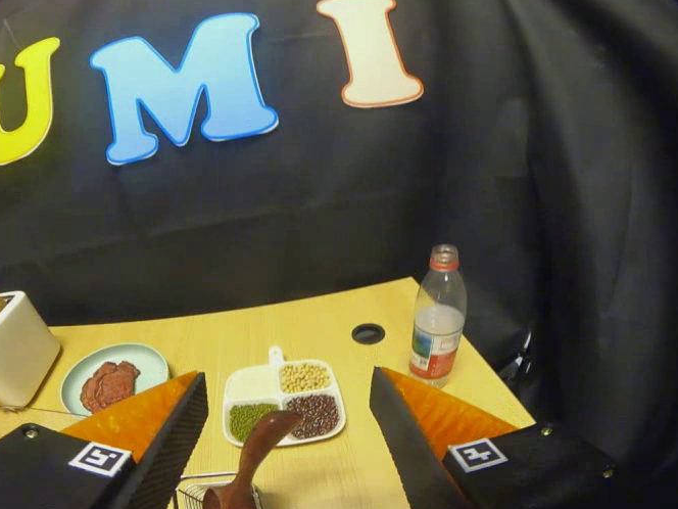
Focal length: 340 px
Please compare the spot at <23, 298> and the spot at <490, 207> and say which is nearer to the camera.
the spot at <23, 298>
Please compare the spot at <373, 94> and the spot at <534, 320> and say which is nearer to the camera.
the spot at <373, 94>
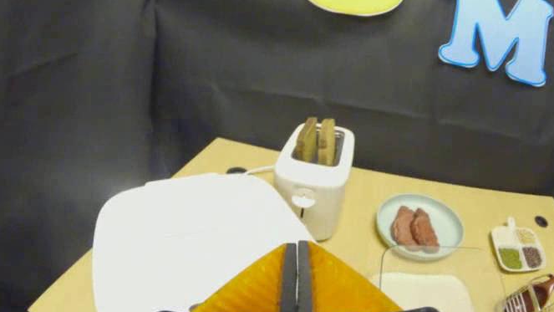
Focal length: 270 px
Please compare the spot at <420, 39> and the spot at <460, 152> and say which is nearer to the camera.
the spot at <420, 39>
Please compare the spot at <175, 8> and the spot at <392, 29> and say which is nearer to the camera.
the spot at <392, 29>
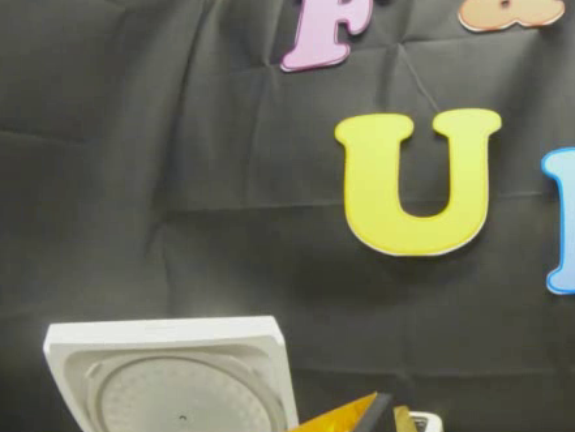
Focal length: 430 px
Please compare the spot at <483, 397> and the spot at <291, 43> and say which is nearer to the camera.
the spot at <483, 397>
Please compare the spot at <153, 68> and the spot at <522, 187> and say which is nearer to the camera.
the spot at <522, 187>
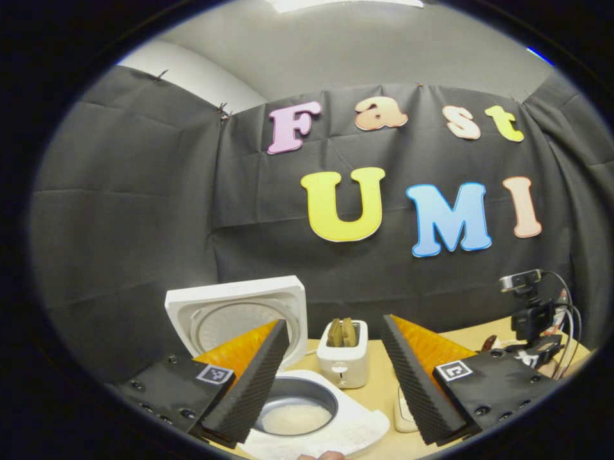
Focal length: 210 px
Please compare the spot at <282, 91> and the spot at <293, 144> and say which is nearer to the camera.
the spot at <293, 144>
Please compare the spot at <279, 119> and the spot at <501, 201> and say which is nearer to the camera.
the spot at <501, 201>
